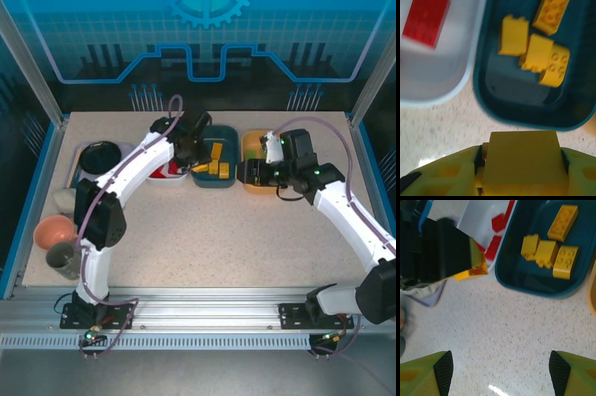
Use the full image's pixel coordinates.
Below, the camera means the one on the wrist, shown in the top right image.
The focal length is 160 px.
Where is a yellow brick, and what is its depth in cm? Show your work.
Position in the image: (523, 151)
Opposite edges: (485, 163), (563, 163)
Apparent size = 563 - 485 = 78 px
Real size ≈ 3.8 cm
Distance = focal length × real size / apparent size = 160 × 3.8 / 78 = 7.8 cm
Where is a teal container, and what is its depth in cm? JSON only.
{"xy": [511, 114], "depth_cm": 20.0}
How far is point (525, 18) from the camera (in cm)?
22.7
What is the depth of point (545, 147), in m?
0.085
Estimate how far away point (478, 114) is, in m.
0.232
